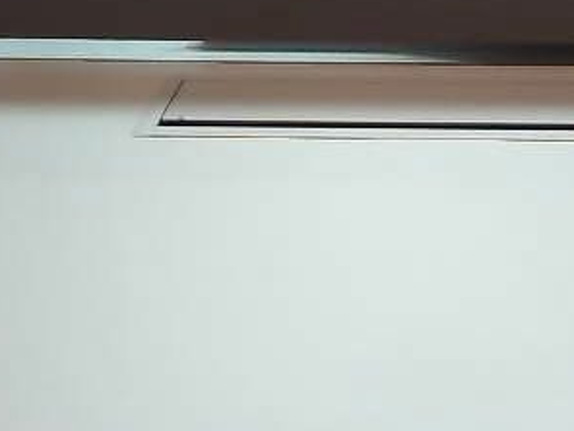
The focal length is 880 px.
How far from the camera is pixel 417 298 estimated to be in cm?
43.4

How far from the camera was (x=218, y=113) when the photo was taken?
0.654m

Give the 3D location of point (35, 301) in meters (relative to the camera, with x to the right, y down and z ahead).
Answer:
(-0.122, 0.042, 0.449)

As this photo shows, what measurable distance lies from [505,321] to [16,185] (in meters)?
0.314

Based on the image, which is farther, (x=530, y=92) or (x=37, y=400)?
(x=530, y=92)

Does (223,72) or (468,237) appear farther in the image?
(223,72)

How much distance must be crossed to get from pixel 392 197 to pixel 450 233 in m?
0.053

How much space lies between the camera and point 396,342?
0.405m

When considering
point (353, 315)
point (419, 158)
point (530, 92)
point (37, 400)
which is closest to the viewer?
point (37, 400)

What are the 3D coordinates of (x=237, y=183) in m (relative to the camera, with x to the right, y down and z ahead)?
(-0.031, -0.020, 0.552)

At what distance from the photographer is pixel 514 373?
0.381 meters

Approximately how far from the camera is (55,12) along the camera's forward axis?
0.731m

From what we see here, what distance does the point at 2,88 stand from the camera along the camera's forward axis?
713mm

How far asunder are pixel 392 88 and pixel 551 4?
0.146m

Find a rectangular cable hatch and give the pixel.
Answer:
(423, 107)

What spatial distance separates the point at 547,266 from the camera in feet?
1.489

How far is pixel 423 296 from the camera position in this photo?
0.436 m

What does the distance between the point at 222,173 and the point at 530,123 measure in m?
0.227
